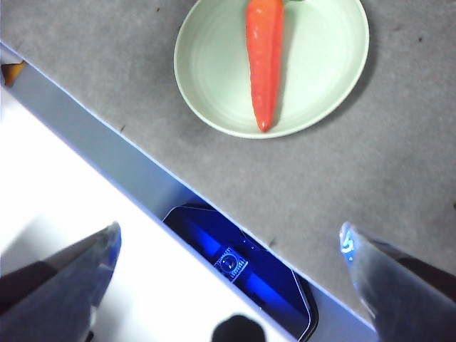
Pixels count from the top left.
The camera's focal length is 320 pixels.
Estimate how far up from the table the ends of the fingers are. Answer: To bring its tips level with the table, the hand must descend 7.3 inches.
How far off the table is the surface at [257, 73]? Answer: Relative to the table, the height of the surface at [257, 73] is 0.8 inches.
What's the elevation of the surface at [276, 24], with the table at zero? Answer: Measured up from the table, the surface at [276, 24] is at 0.9 inches.
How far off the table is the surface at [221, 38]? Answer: Relative to the table, the height of the surface at [221, 38] is 0.0 inches.
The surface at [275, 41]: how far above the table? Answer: Measured up from the table, the surface at [275, 41] is at 0.7 inches.
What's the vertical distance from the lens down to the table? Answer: The lens's height over the table is 12.5 inches.
